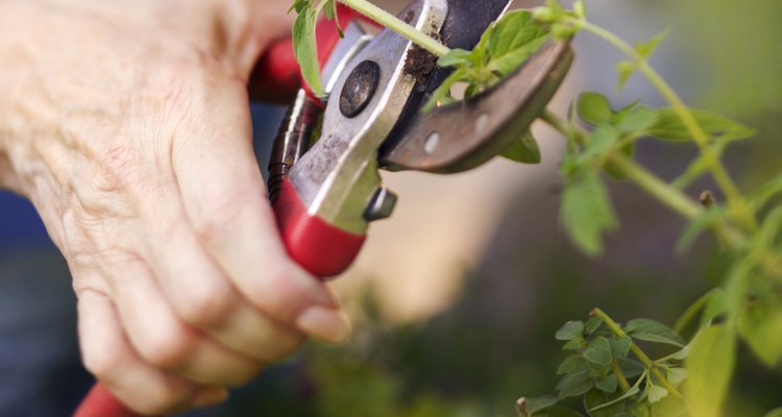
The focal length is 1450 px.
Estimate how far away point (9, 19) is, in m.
0.651
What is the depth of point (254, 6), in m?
0.652
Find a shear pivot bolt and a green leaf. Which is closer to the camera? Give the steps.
Shear pivot bolt: at (360, 89), depth ≈ 50.0 cm
Green leaf: at (491, 55), depth ≈ 41.5 cm
Compare the depths: 41.5 < 50.0
Closer: green leaf
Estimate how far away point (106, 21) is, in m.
0.615
